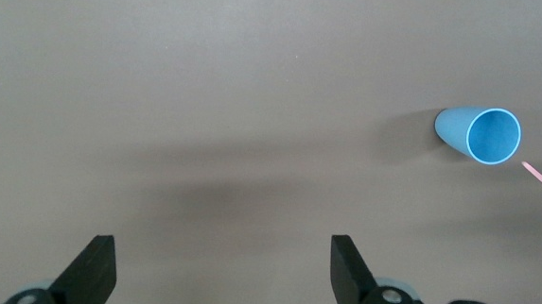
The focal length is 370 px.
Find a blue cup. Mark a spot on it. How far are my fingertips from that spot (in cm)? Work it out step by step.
Where the fingertips would meet: at (224, 243), depth ≈ 16.4 cm
Blue cup: at (484, 133), depth ≈ 57.5 cm
Ahead = object depth - fingertip depth = 57.5 - 16.4 = 41.1 cm
Right of the fingertips ≈ 38.6 cm
Down from the fingertips ≈ -1.7 cm
Total distance = √(ahead² + right² + down²) = √(41.1² + 38.6² + (-1.7)²) = 56.4 cm
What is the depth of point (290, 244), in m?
0.630
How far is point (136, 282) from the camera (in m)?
0.625
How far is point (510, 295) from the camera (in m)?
0.667
